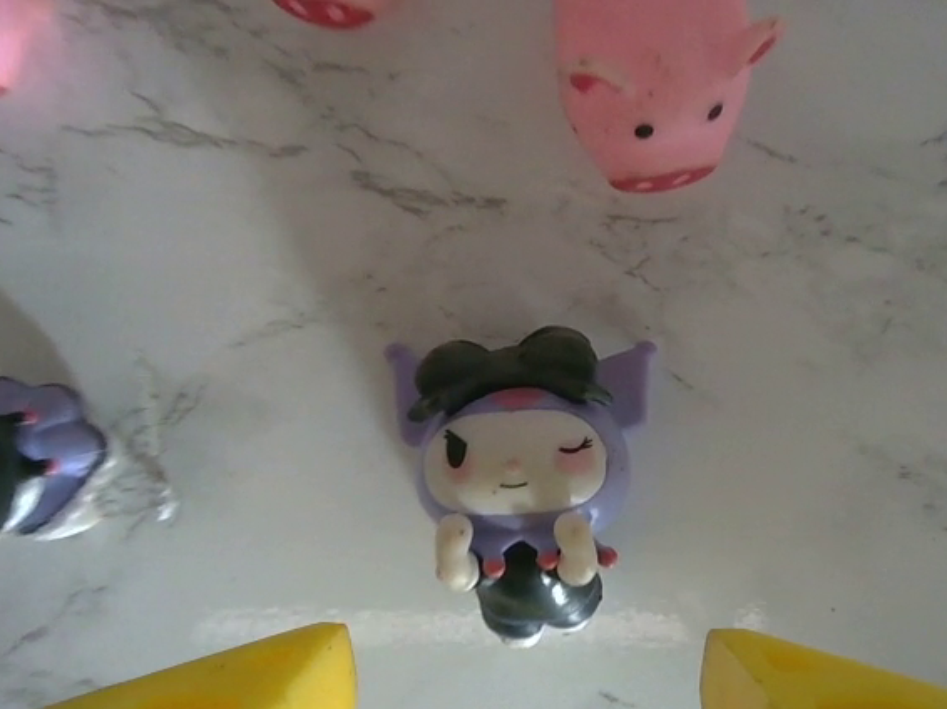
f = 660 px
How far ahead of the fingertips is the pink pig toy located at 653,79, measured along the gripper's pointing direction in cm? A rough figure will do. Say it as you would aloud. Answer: four centimetres
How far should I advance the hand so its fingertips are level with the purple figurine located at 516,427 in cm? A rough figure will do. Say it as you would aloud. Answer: two centimetres
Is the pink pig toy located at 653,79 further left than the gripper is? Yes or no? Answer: no
